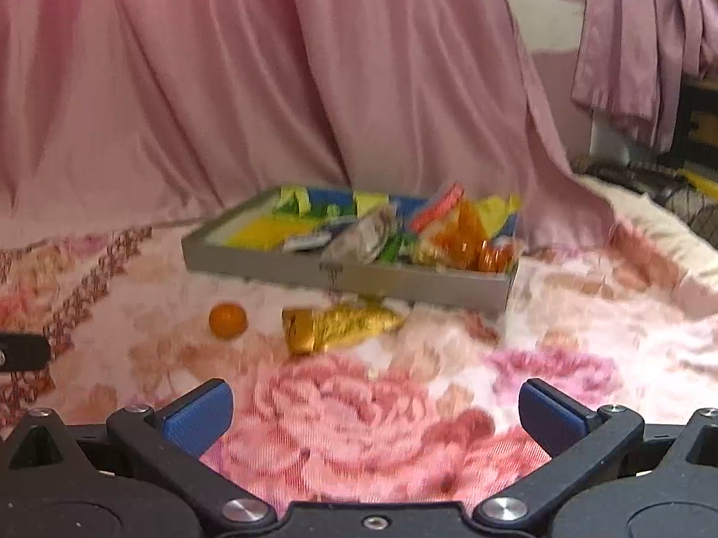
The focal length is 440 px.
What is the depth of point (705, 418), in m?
0.074
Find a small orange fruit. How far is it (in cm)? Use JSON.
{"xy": [227, 320], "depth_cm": 35.6}
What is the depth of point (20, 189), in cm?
54.6
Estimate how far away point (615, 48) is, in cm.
69.8
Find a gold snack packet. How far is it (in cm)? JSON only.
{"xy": [338, 325], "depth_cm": 36.8}
